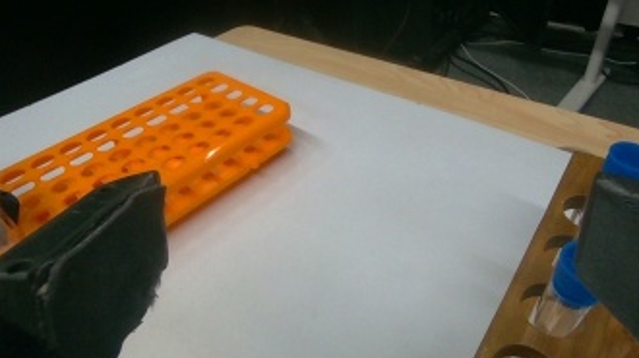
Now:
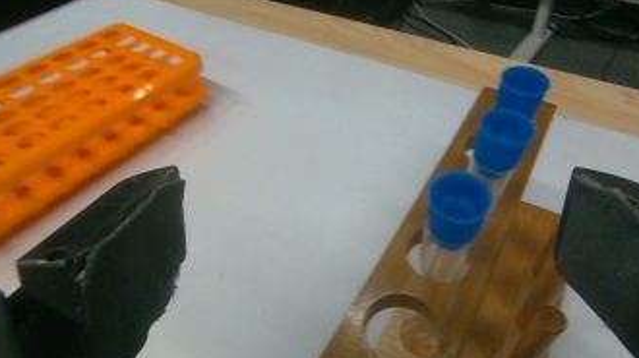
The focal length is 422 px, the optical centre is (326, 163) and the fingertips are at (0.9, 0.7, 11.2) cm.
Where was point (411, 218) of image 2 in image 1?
[521, 274]
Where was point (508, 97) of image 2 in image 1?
[617, 170]
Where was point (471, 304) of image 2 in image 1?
out of view
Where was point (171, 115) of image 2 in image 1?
[260, 157]
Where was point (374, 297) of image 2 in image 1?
[497, 345]
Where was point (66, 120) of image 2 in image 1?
[173, 160]
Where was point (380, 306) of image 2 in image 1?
[500, 355]
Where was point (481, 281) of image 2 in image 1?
[596, 340]
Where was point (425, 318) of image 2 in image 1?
out of view
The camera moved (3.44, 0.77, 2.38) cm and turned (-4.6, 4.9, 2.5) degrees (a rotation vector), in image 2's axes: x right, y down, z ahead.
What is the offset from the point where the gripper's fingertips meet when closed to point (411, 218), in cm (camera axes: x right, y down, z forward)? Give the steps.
Match in image 1: (521, 274)
Lens distortion: small
Without the rotation = (521, 274) rotated by (4.6, -4.9, -2.5) degrees = (480, 228)
Shift in x = 480 - 411 = 69 px
Pixels from centre = 480 - 326 = 154 px
Depth = (focal length · move right - pixels from centre · move ahead) / shift = (422 · 3.44 - 154 · 2.38) / 69 = (1451.68 - 366.52) / 69 = 1085.16 / 69 = 15.7 cm
Right of the camera = (x - centre x) · depth / focal length = (411 - 326) · 15.7 / 422 = 3.2 cm
Down from the camera = (y - centre y) · depth / focal length = (218 - 163) · 15.7 / 422 = 2.0 cm
From the fingertips = (right, down, depth) - fingertips = (3.2, 2.0, 15.7) - (0.9, 0.7, 11.2) = (2.3, 1.3, 4.5) cm
Would the fingertips close on that exact spot? no
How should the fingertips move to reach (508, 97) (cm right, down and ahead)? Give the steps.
Match in image 1: (617, 170)
Lens distortion: small
Without the rotation = (617, 170) rotated by (4.6, -4.9, -2.5) degrees = (567, 125)
Shift in x = 567 - 508 = 59 px
Pixels from centre = 567 - 326 = 241 px
Depth = (focal length · move right - pixels from centre · move ahead) / shift = (422 · 3.44 - 241 · 2.38) / 59 = (1451.68 - 573.58) / 59 = 878.1 / 59 = 14.9 cm
Right of the camera = (x - centre x) · depth / focal length = (508 - 326) · 14.9 / 422 = 6.4 cm
Down from the camera = (y - centre y) · depth / focal length = (97 - 163) · 14.9 / 422 = -2.3 cm
From the fingertips = (right, down, depth) - fingertips = (6.4, -2.3, 14.9) - (0.9, 0.7, 11.2) = (5.5, -3.0, 3.7) cm
Would the fingertips close on that exact spot? no
